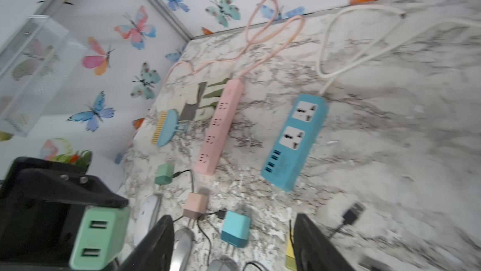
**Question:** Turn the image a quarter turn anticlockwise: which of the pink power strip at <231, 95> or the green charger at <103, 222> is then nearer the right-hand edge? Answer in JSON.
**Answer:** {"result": "the green charger"}

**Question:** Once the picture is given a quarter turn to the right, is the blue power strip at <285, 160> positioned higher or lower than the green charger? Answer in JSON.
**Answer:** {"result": "lower"}

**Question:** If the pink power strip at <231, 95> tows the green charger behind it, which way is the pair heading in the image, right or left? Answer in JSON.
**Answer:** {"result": "right"}

